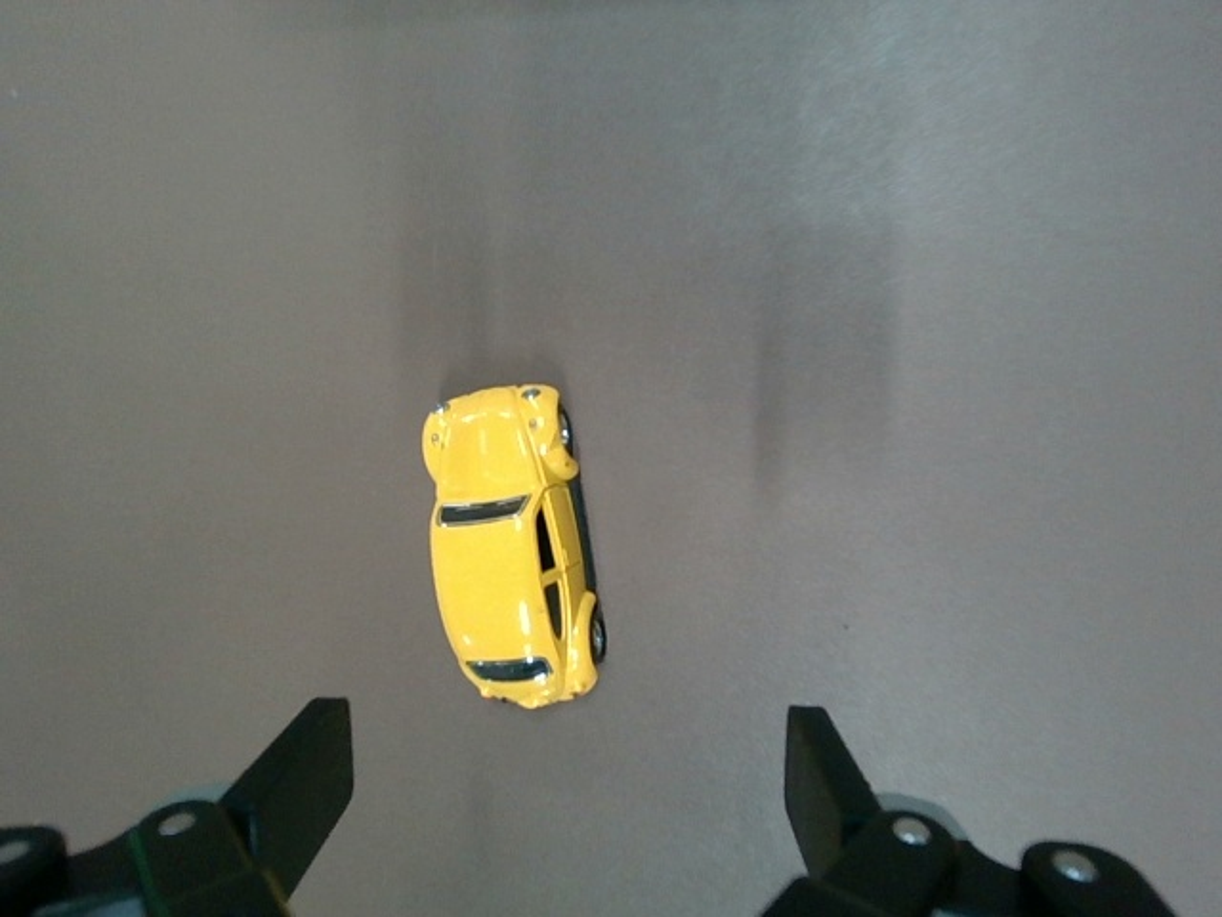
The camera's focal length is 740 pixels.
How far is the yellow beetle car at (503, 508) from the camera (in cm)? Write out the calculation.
Physical size ~ 10.5 cm
Edge pixels: (485, 388), (534, 707)
Size in the image = sqrt((534 - 485)**2 + (707 - 388)**2) = 323 px
Distance from the camera = focal length * physical size / size in the image = 740 * 10.5 / 323 = 24.1 cm
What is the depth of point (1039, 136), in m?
0.212
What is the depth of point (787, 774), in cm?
14.9
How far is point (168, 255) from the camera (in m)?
0.282
